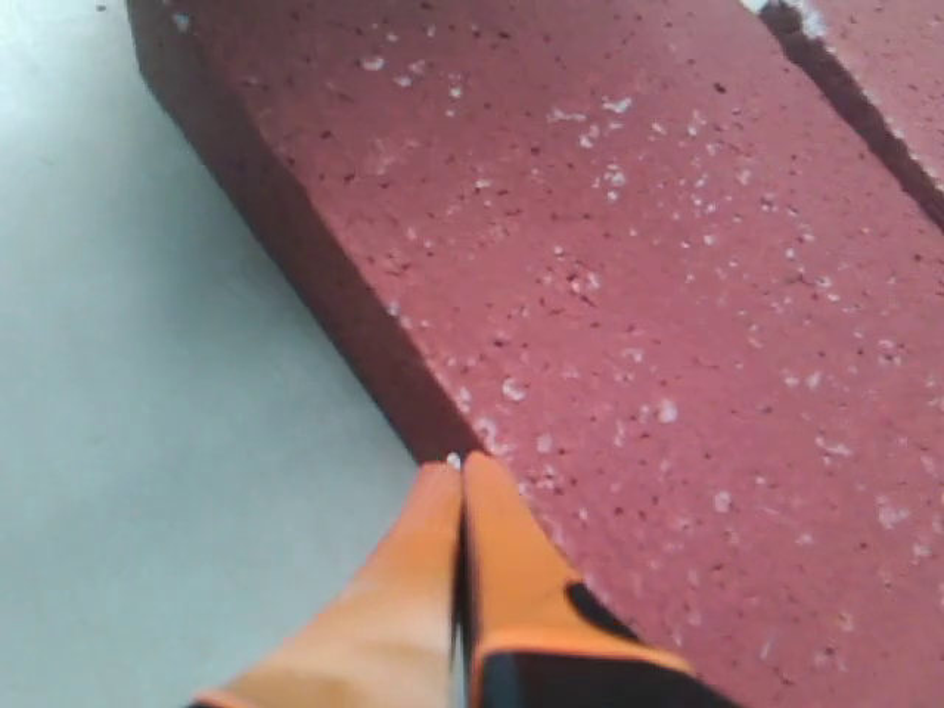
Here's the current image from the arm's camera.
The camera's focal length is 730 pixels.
How big a vertical shift, in the tool frame, aims the gripper at the brick located at (592, 236) (cm)? Round it.
Answer: Up by 4 cm
For alignment with the brick located at (592, 236), would you move the gripper left or right?
Answer: Right
how far till the fingertips are even with the brick located at (592, 236)
Measure in cm. Round it.
Answer: ~4 cm
